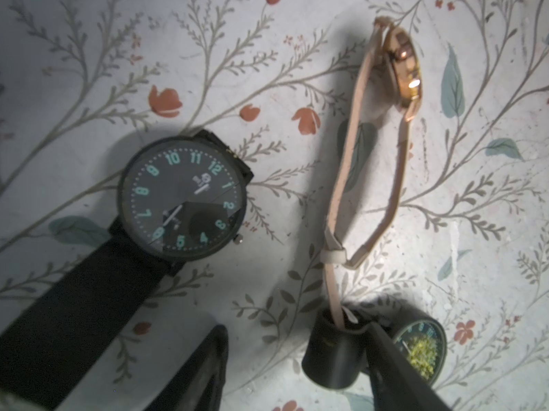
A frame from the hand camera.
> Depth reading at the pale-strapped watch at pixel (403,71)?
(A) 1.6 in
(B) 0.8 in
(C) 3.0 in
C
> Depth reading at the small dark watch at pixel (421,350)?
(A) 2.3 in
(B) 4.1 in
B
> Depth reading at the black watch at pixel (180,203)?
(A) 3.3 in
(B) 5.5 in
A
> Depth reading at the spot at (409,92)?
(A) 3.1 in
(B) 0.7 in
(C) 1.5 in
A
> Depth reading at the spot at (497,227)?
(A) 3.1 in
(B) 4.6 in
B
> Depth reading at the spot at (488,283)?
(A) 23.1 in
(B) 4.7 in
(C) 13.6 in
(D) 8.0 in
B
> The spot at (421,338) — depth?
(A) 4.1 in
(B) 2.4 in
A
